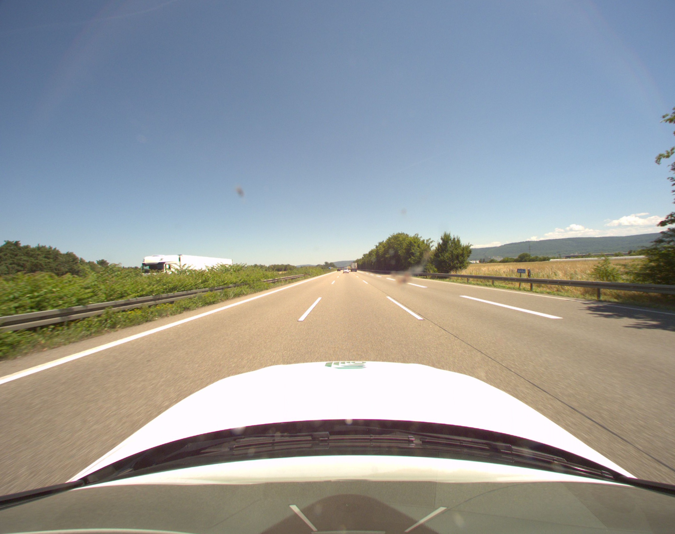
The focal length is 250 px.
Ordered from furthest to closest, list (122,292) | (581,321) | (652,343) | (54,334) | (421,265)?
(421,265) > (122,292) > (581,321) > (54,334) > (652,343)

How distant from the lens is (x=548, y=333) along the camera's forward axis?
5560mm

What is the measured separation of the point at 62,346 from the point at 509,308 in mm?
12468

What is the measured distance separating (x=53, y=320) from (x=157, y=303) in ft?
10.3

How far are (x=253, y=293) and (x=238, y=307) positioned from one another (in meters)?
6.19

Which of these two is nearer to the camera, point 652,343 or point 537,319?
point 652,343

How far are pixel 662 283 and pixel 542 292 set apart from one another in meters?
4.15

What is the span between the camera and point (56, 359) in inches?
173

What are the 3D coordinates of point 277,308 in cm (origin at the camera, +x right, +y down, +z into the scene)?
(-253, 165, 984)

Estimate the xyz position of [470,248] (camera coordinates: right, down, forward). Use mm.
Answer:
(17146, -2297, 33774)

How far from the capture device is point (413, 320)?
24.0 feet

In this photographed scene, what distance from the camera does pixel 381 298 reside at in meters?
12.7

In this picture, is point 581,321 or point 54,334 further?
point 581,321

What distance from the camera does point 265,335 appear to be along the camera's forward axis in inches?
227

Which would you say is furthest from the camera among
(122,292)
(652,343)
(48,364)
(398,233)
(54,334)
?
(398,233)

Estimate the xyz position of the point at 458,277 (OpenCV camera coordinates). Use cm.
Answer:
(1322, 135, 2868)

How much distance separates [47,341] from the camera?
5.35 metres

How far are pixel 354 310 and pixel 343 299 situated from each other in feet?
11.0

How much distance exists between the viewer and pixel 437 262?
3374 centimetres

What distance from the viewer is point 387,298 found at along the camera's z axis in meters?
12.8

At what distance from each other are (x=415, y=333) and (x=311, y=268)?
150 ft

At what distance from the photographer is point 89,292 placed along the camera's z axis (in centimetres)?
656

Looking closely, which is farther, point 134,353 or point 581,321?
point 581,321
